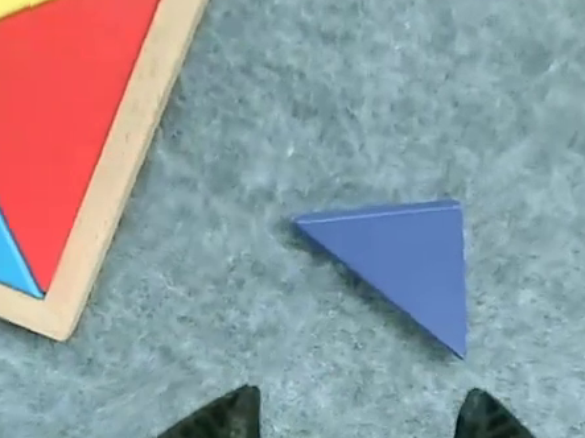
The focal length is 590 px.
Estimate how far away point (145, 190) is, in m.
0.170
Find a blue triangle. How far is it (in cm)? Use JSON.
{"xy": [403, 248], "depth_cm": 17.2}
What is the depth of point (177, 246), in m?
0.174
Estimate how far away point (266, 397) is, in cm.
18.6
